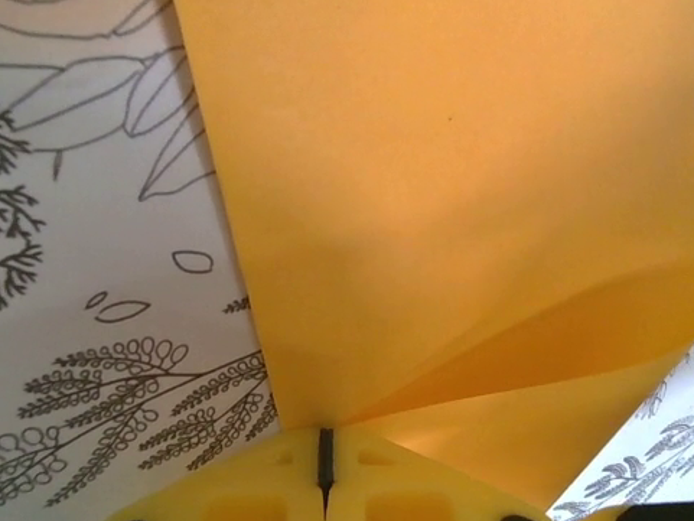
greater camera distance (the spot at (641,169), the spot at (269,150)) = the spot at (641,169)
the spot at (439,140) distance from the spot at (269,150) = 3 cm
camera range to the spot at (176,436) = 8 cm
